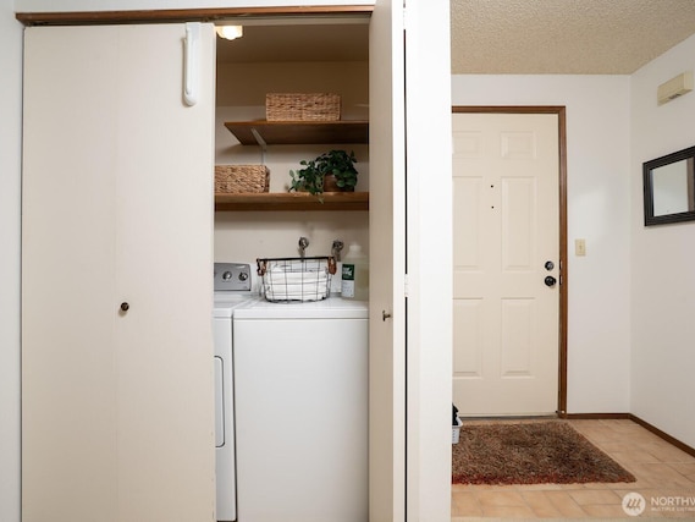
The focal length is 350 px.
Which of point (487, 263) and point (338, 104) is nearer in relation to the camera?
point (338, 104)

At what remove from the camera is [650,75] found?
230 cm

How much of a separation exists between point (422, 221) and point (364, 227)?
91 centimetres

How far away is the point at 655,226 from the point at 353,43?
2227 mm

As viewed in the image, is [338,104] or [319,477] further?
[338,104]

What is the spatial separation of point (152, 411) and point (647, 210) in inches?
120

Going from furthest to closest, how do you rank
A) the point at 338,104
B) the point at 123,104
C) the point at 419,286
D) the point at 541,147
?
the point at 541,147, the point at 338,104, the point at 123,104, the point at 419,286

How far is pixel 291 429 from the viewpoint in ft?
4.55

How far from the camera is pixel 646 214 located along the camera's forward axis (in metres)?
2.32

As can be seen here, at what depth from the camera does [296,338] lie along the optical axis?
4.58ft

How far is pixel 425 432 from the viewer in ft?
3.57

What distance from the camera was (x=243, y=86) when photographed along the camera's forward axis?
205cm

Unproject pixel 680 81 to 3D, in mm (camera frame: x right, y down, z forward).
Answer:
(1948, -1048, 2035)

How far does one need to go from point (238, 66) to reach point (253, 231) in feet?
3.25

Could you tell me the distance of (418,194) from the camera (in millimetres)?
960

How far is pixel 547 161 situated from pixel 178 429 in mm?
2717

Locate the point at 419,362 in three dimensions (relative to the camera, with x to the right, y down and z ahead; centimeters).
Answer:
(21, 29, 100)

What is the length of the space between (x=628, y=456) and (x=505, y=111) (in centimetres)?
229

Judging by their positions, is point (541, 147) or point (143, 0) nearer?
point (143, 0)

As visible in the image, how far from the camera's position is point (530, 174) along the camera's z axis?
247cm

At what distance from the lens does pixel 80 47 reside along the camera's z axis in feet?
4.14

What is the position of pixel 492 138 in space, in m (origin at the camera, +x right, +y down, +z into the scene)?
(1.04, -0.87, 2.47)

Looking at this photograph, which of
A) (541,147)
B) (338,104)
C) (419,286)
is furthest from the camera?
(541,147)
